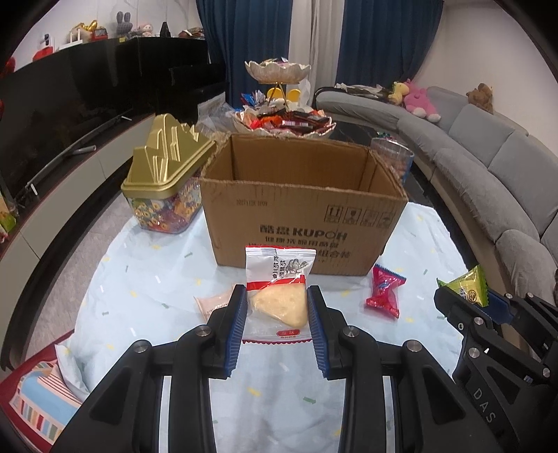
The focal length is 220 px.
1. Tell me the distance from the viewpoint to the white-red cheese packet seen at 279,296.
11.7cm or so.
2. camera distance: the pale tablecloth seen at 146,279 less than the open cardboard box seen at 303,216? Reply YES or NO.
NO.
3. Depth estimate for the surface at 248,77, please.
201.4cm, roughly.
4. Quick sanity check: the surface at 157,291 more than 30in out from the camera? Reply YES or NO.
NO.
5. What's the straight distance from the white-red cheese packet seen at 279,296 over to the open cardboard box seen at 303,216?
About 13.1cm.
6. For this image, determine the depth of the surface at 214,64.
About 171.8cm.
